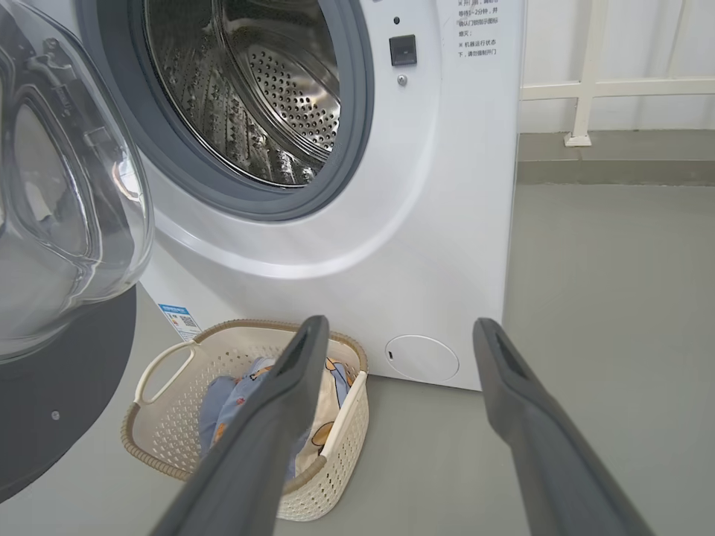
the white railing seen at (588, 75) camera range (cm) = 86.8
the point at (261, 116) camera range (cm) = 67.3
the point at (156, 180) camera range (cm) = 49.2
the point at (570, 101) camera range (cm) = 97.4
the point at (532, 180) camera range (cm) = 98.7
